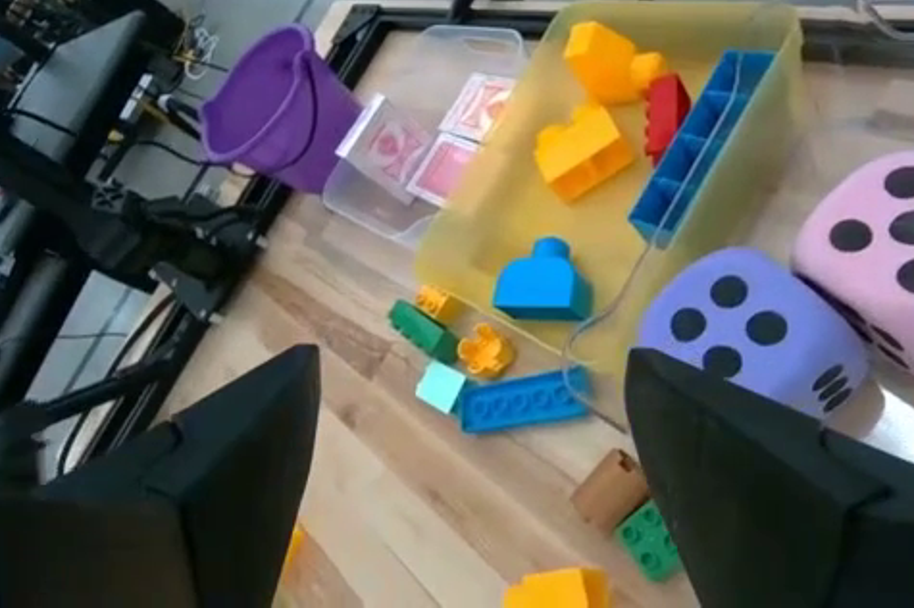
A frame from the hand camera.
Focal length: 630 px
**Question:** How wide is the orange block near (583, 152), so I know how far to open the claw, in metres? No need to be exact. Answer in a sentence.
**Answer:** The orange block near (583, 152) measures 0.06 metres across.

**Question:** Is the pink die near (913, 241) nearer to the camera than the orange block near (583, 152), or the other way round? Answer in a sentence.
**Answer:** Of the two, the orange block near (583, 152) and the pink die near (913, 241), the one nearest the camera is the pink die.

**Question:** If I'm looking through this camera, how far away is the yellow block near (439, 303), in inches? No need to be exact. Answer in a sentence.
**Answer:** The yellow block near (439, 303) sits 20 inches from the camera.

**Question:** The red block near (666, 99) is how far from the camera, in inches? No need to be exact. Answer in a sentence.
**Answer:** From the viewpoint of this photo, the red block near (666, 99) is 17 inches away.

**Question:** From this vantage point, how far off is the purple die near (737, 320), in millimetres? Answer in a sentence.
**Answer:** Measured from the camera, the purple die near (737, 320) is 299 millimetres away.

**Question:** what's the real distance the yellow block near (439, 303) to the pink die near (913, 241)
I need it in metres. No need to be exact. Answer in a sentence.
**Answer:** distance from the yellow block near (439, 303) to the pink die near (913, 241) is roughly 0.32 metres

